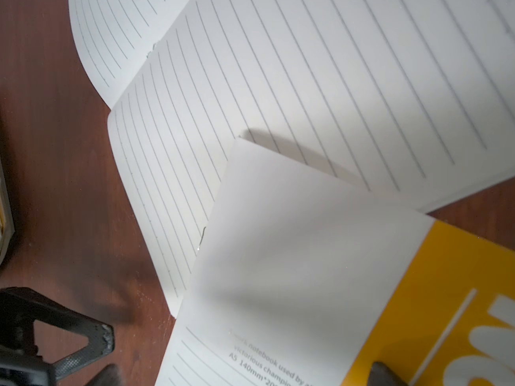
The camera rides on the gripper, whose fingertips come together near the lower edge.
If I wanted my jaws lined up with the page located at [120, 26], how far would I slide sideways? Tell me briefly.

Estimate: 3.1 inches left.

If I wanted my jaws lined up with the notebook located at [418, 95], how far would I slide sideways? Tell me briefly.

Estimate: 2.1 inches right.

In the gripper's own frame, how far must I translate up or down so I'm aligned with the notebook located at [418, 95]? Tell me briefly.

You'd move 3.4 inches up.

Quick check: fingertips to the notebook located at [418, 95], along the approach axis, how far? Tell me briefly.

1.2 inches more.

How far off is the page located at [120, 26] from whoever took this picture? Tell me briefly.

The page located at [120, 26] sits about 6.3 inches away.

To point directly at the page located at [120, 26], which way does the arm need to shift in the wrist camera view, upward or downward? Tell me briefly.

Up.

